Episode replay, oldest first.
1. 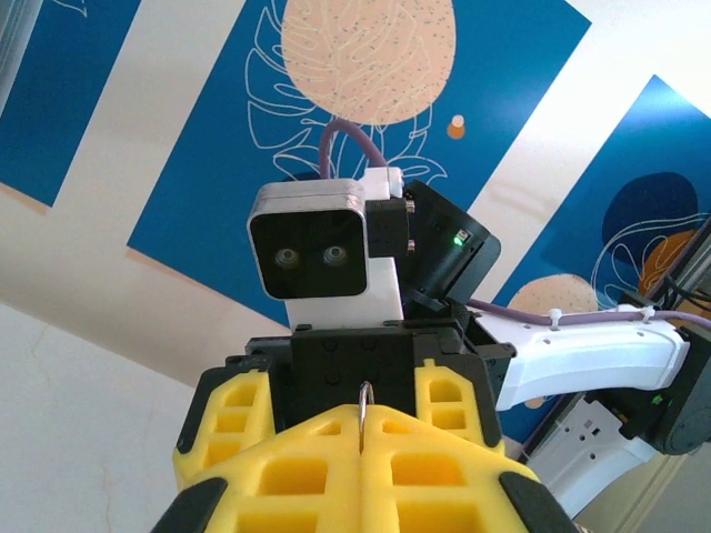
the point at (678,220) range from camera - 710 mm
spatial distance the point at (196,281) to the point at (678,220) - 783 mm
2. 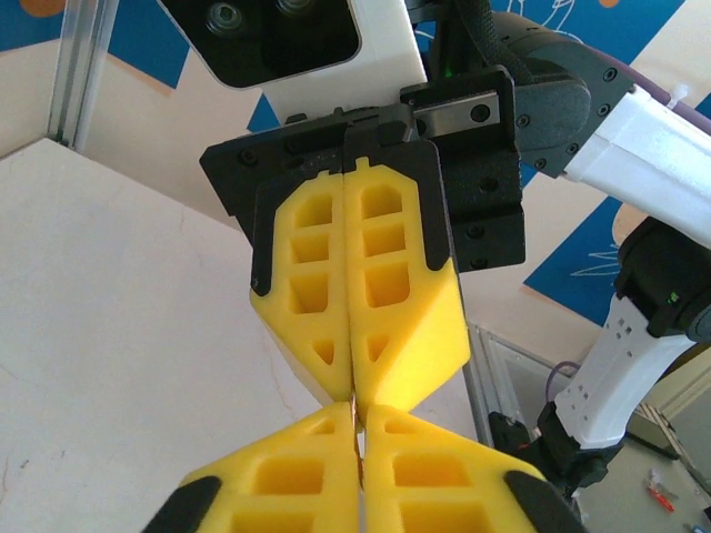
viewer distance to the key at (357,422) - 87 mm
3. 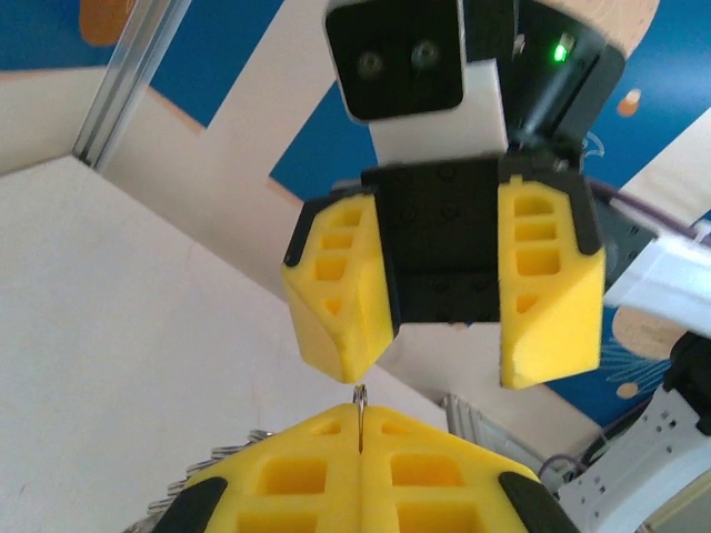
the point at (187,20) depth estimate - 586 mm
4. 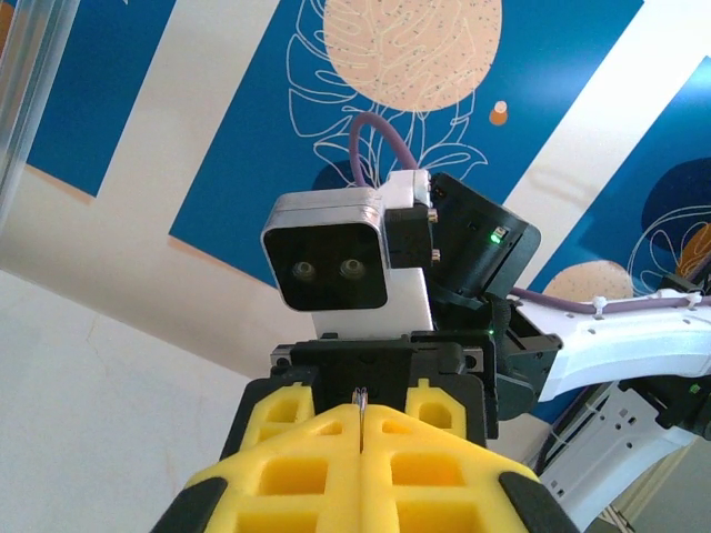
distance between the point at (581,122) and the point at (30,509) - 789 mm
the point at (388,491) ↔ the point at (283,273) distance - 109 mm
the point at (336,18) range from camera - 569 mm
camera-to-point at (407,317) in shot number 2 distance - 95 mm
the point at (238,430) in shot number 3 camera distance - 460 mm
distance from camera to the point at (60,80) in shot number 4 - 574 mm
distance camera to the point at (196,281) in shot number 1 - 674 mm
